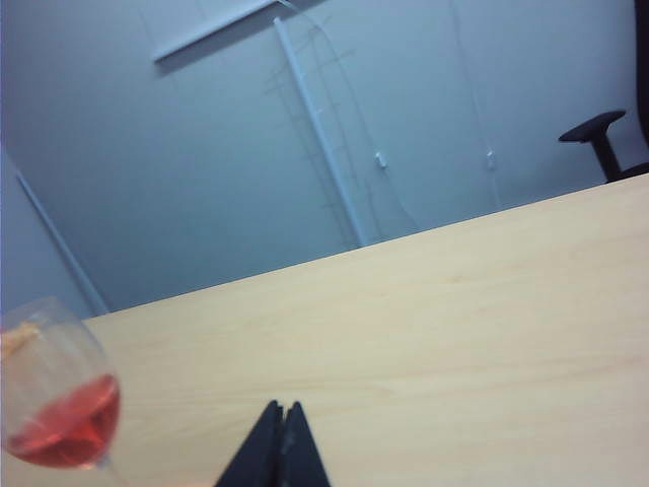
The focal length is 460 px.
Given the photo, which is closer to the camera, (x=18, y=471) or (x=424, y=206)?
(x=18, y=471)

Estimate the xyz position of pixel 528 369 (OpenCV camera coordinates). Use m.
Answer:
(0.163, 0.105, 0.381)

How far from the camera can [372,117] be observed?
1940 millimetres

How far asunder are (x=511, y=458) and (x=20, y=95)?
2784 millimetres

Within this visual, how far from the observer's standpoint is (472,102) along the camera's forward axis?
181.8 cm

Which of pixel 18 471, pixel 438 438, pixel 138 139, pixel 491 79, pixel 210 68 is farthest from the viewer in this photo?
pixel 138 139

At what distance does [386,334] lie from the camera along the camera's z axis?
51.3 centimetres

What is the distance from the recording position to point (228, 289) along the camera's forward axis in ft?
2.850

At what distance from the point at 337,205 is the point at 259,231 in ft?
1.450

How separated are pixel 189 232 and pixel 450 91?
146.3 cm

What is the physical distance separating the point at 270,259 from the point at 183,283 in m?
0.574

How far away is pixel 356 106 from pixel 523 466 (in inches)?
70.37

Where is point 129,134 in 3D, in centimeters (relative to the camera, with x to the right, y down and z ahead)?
(-98.4, -52.7, 226.9)

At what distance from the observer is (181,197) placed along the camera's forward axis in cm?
234.4

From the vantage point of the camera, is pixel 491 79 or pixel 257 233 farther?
pixel 257 233

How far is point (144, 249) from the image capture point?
2.545 metres

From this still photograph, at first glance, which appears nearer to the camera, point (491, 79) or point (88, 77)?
point (491, 79)

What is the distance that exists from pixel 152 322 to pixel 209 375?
33.4 cm

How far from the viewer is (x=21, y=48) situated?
2222mm

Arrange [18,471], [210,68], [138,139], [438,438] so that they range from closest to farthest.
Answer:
[438,438] → [18,471] → [210,68] → [138,139]

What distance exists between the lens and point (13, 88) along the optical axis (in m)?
2.333

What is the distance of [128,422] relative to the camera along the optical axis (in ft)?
1.793

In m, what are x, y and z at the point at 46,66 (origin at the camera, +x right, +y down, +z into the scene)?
(-1.371, -0.847, 2.230)
